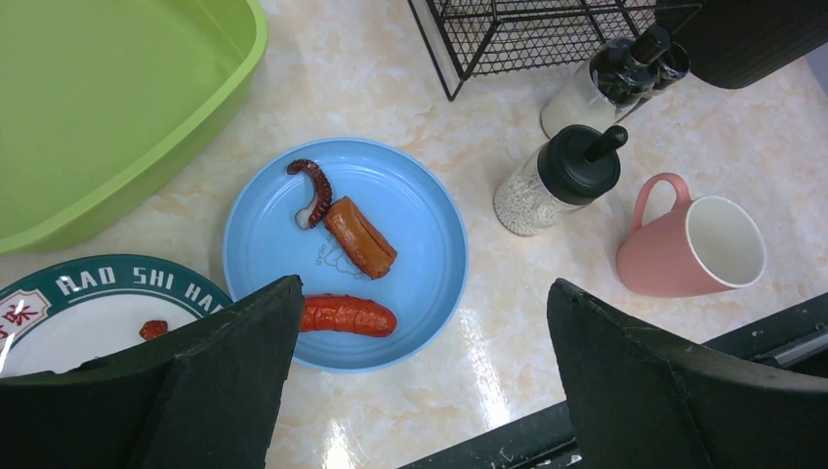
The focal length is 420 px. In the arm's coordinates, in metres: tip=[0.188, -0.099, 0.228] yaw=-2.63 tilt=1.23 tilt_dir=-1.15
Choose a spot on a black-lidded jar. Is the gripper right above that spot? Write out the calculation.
Black-lidded jar: pixel (567, 175)
Spot straight below the gripper: (358, 344)
Offset right in the picture: about 0.142 m
Offset up in the picture: about 0.121 m
Picture right, in the arm's axes = (cos(yaw), sin(yaw)) = (cos(-2.63), sin(-2.63)) = (-0.872, -0.490)
Picture up, in the arm's axes = (-sin(yaw), cos(yaw)) = (0.490, -0.872)
Move = offset right * picture right + offset up * picture up = 0.142 * (-0.872, -0.490) + 0.121 * (0.490, -0.872) = (-0.065, -0.175) m
Goal = tip + move = (0.188, -0.099) + (-0.065, -0.175) = (0.123, -0.274) m
Length of the move = sqrt((-0.065)^2 + (-0.175)^2) = 0.187 m
Lined up (within 0.02 m)? 0.187 >= 0.02, so no
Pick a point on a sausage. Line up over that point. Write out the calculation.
Sausage: pixel (343, 313)
Spot straight below the gripper: (358, 344)
Offset right in the picture: about -0.014 m
Offset up in the picture: about 0.022 m
Picture right, in the arm's axes = (cos(yaw), sin(yaw)) = (cos(-2.63), sin(-2.63)) = (-0.872, -0.490)
Picture up, in the arm's axes = (-sin(yaw), cos(yaw)) = (0.490, -0.872)
Move = offset right * picture right + offset up * picture up = -0.014 * (-0.872, -0.490) + 0.022 * (0.490, -0.872) = (0.023, -0.012) m
Goal = tip + move = (0.188, -0.099) + (0.023, -0.012) = (0.211, -0.111) m
Length of the move = sqrt(0.023^2 + (-0.012)^2) = 0.026 m
Lined up before the move (within 0.02 m)? 0.026 >= 0.02, so no
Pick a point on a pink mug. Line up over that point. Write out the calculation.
Pink mug: pixel (694, 254)
Spot straight below the gripper: (358, 344)
Offset right in the picture: about 0.257 m
Offset up in the picture: about 0.069 m
Picture right, in the arm's axes = (cos(yaw), sin(yaw)) = (cos(-2.63), sin(-2.63)) = (-0.872, -0.490)
Picture up, in the arm's axes = (-sin(yaw), cos(yaw)) = (0.490, -0.872)
Move = offset right * picture right + offset up * picture up = 0.257 * (-0.872, -0.490) + 0.069 * (0.490, -0.872) = (-0.190, -0.186) m
Goal = tip + move = (0.188, -0.099) + (-0.190, -0.186) = (-0.002, -0.285) m
Length of the move = sqrt((-0.190)^2 + (-0.186)^2) = 0.266 m
Lined up before the move (within 0.02 m)? 0.266 >= 0.02, so no
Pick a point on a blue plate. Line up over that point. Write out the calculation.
Blue plate: pixel (400, 197)
Spot straight below the gripper: (358, 344)
Offset right in the picture: about 0.032 m
Offset up in the picture: about 0.133 m
Picture right, in the arm's axes = (cos(yaw), sin(yaw)) = (cos(-2.63), sin(-2.63)) = (-0.872, -0.490)
Picture up, in the arm's axes = (-sin(yaw), cos(yaw)) = (0.490, -0.872)
Move = offset right * picture right + offset up * picture up = 0.032 * (-0.872, -0.490) + 0.133 * (0.490, -0.872) = (0.037, -0.132) m
Goal = tip + move = (0.188, -0.099) + (0.037, -0.132) = (0.225, -0.231) m
Length of the move = sqrt(0.037^2 + (-0.132)^2) = 0.137 m
Lined up before the move (within 0.02 m)? 0.137 >= 0.02, so no
